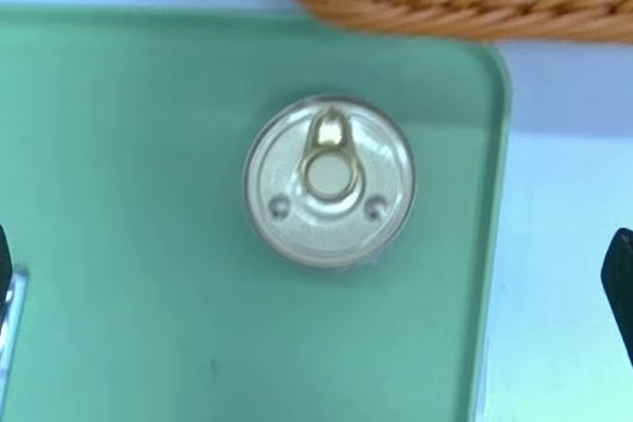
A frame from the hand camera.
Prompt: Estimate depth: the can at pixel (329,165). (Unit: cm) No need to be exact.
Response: about 30 centimeters

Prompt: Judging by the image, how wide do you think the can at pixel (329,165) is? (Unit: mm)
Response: about 65 millimeters

